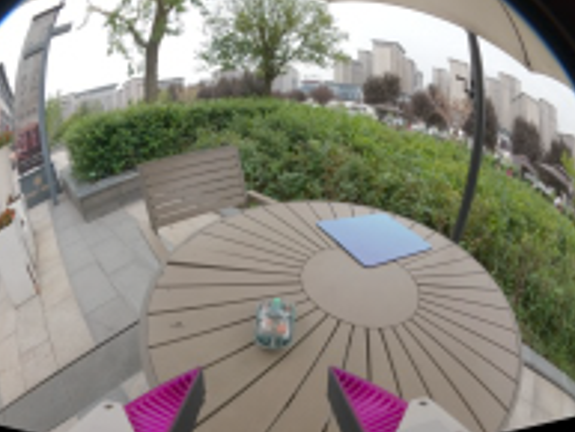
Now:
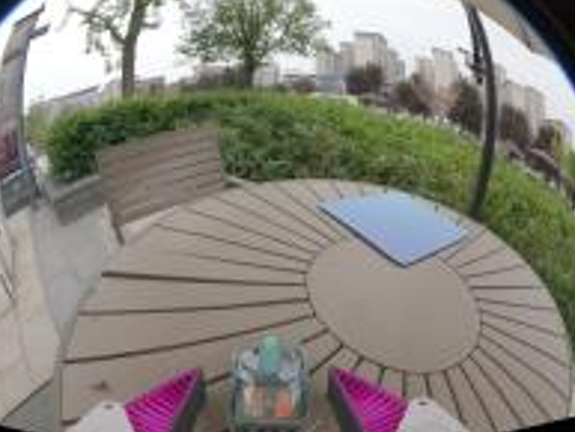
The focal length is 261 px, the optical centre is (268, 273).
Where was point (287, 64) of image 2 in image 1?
[305, 71]
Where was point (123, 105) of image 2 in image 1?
[147, 111]
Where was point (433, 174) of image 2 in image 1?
[432, 191]
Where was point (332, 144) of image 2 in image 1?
[342, 160]
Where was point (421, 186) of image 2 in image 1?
[420, 203]
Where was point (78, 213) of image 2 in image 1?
[102, 211]
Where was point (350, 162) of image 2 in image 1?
[357, 178]
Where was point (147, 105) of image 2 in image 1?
[170, 112]
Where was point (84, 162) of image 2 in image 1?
[109, 163]
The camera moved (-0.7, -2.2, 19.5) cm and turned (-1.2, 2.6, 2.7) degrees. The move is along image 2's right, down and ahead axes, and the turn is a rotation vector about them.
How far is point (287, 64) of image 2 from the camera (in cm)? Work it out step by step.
Same point in image 1: (305, 71)
Lens distortion: too large to triangulate
Depth by eye ~ 440.8 cm
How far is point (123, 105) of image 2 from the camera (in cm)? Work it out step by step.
Same point in image 1: (147, 111)
Lens distortion: too large to triangulate
Depth by eye ~ 226.8 cm
